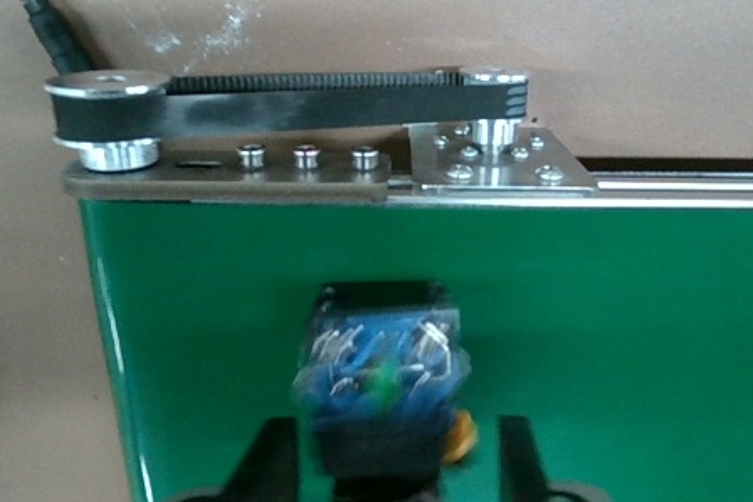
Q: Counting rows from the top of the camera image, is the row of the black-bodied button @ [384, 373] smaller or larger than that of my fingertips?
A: Smaller.
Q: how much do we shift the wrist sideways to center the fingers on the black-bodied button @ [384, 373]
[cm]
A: 0.3 cm to the left.
